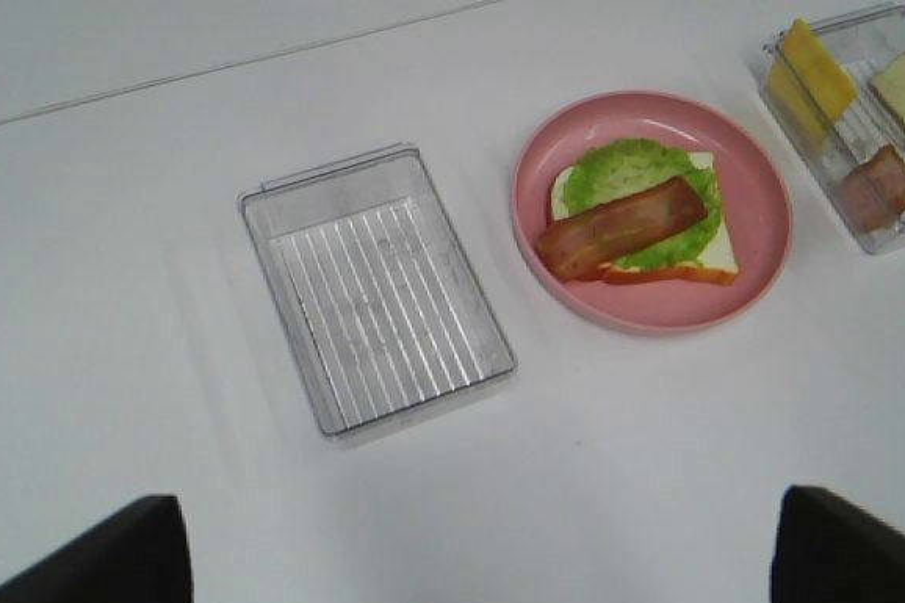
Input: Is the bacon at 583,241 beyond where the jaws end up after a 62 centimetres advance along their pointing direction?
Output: No
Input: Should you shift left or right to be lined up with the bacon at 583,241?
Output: right
